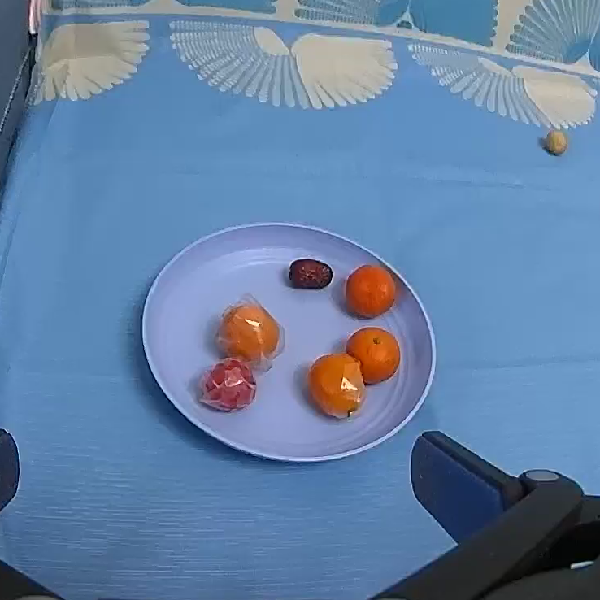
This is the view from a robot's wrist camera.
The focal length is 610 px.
Suppose you set the light blue plate at (x=238, y=262) and the red fruit at (x=229, y=383) one over the other. Which one could fully conceal the other beneath it, the red fruit at (x=229, y=383) or the light blue plate at (x=238, y=262)? the light blue plate
Comparing the red fruit at (x=229, y=383) with the light blue plate at (x=238, y=262), is it an error to call the red fruit at (x=229, y=383) the smaller one? no
